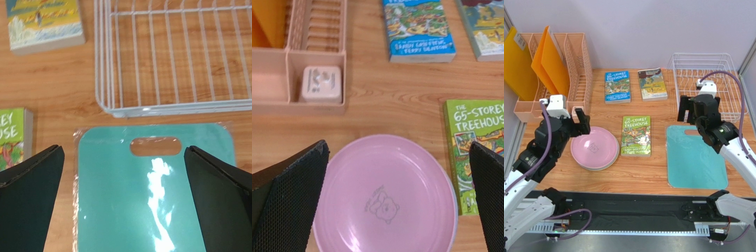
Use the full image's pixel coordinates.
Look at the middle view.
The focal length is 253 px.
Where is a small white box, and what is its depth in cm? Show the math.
Location: (320, 83)
Edge pixels: (302, 83), (342, 84)
Size in the image = √((342 - 302)² + (84 - 83)²) = 40 px
True size ≈ 5.9 cm
Distance from the camera = focal length · true size / size in the image = 253 · 5.9 / 40 = 37.3 cm
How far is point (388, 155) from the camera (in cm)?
39.7
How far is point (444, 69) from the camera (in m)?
0.514
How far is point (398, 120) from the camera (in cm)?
44.8
